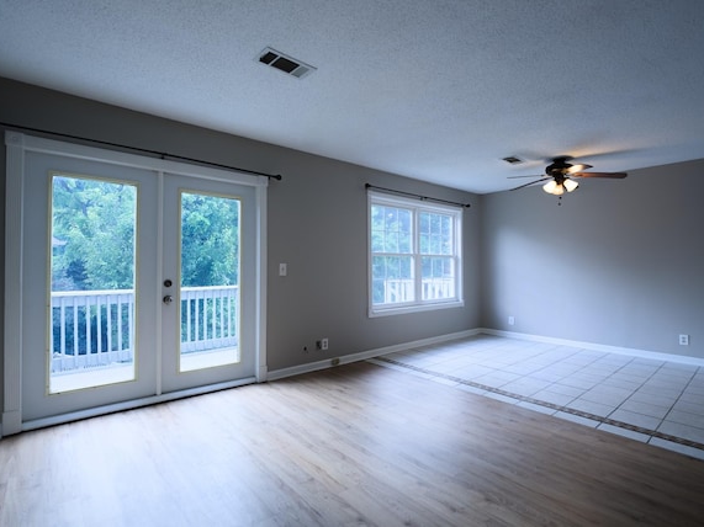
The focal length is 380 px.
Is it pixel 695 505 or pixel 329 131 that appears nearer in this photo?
pixel 695 505

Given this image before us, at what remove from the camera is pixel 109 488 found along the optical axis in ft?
6.92

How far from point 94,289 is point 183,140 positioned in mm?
1507

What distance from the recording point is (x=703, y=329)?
459 cm

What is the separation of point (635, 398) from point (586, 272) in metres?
2.49

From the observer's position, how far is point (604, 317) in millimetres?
5344

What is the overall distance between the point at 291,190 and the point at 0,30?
2497 mm

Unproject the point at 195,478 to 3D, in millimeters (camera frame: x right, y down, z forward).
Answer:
(-902, 1241, 2201)

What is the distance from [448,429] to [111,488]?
7.15 feet

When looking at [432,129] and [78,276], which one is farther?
[432,129]

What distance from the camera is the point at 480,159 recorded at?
461 centimetres

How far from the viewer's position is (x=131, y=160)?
3.22 meters

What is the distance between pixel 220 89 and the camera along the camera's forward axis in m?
2.85

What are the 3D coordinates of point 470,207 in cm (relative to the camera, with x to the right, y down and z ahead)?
(209, -99, 662)

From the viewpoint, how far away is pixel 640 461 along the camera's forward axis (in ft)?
7.75

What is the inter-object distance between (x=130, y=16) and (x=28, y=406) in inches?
110

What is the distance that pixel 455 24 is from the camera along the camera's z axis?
205 centimetres

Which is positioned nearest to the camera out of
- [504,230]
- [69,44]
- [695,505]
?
[695,505]

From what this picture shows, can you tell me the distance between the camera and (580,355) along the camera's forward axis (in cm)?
510

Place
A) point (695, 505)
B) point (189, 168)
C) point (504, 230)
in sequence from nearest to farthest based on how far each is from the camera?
point (695, 505), point (189, 168), point (504, 230)

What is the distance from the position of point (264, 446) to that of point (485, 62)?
2940 millimetres

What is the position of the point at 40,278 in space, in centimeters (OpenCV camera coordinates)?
(-234, 12, 288)
